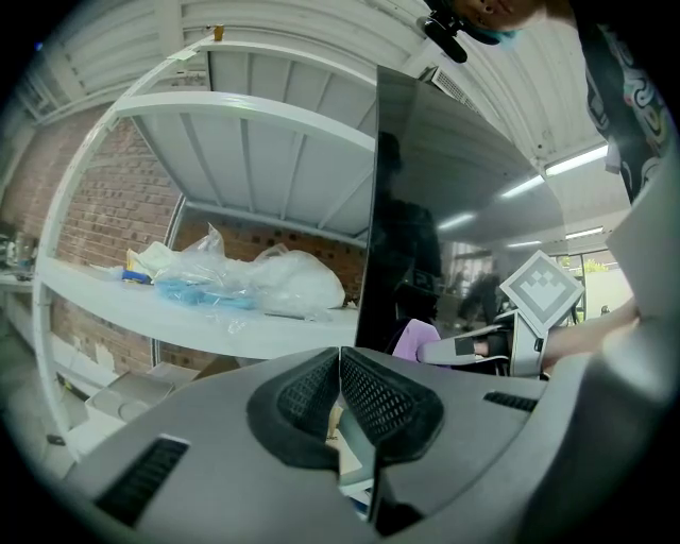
Q1. Tell me the distance from the viewpoint to the point at column 304, row 130. Use centimetres. Round it. Use a full sentence.
A1. From where the picture was taken, the point at column 304, row 130 is about 28 cm away.

Q2. I'm trying to figure out how much farther back the point at column 217, row 193 is than the point at column 312, row 154. Any idea? Use centimetres. Round it. Use a full sentence.
A2. Along the optical axis, the point at column 217, row 193 lies beyond the point at column 312, row 154 by 20 cm.

Q3. Can you tell how far the point at column 396, row 138 is from the camera? Use centimetres. Round it. Use a full sentence.
A3. The point at column 396, row 138 has a depth from the camera of 23 cm.

Q4. How far off is the point at column 388, row 199 from whoever took this picture? Use centimetres. Round it. Use a full sentence.
A4. The distance between the camera and the point at column 388, row 199 comes out to 22 cm.

Q5. depth of the point at column 441, row 227
Use centimetres. Round it. Use a full sentence.
A5. The point at column 441, row 227 lies at roughly 22 cm from the camera.

Q6. Is distance camera to the point at column 317, row 316 smaller than 17 cm? True or false?
A6. False

Q7. Please give distance of the point at column 312, row 154 from the point at column 396, row 138. Use centimetres. Round it. Use a full sentence.
A7. A string stretched from the point at column 312, row 154 to the point at column 396, row 138 would measure 26 cm.

